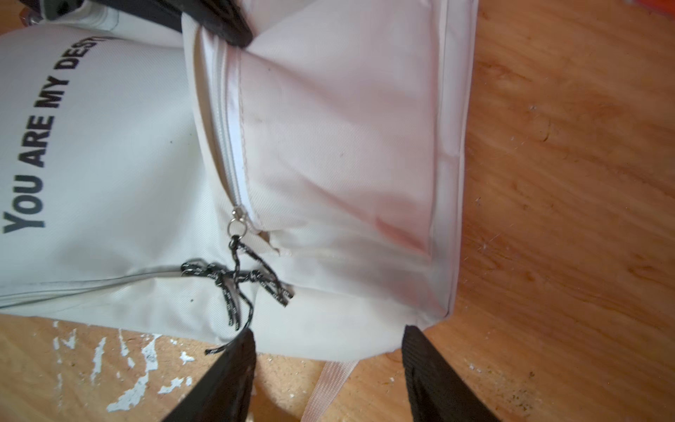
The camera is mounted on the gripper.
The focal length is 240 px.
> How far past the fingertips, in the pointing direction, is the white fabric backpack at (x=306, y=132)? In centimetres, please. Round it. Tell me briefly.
Something like 7 centimeters.
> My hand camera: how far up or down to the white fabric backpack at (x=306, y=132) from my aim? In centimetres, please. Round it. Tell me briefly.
Go 6 centimeters up.
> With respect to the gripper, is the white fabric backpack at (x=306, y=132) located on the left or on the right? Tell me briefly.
Left, judging by the image.
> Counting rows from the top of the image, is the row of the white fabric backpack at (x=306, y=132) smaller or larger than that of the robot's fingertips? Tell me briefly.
The row number is smaller for the white fabric backpack at (x=306, y=132).
